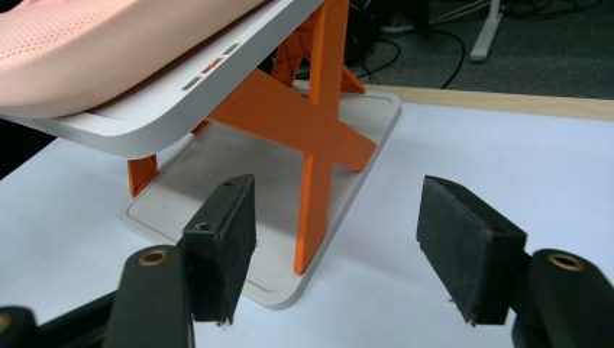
1. What is the distance between the camera and point (571, 112)?
A) 23.6 inches
B) 12.3 inches
C) 45.2 inches
B
2. Tell me which of point (361, 41) and point (304, 267) is more distant from the lens.
A) point (361, 41)
B) point (304, 267)
A
3. What's the range from the camera to point (585, 86)?
A) 46.9 inches
B) 174.7 inches
C) 337.1 inches
D) 90.6 inches
A
4. When you look at this picture and think about how far things are from the camera, which would you say is nearer, point (113, 128) or point (533, 263)?
A) point (533, 263)
B) point (113, 128)
A
5. How far away does point (456, 218) sit from the point where this was shot?
A) 3.2 inches
B) 8.9 inches
C) 14.8 inches
D) 5.4 inches
A
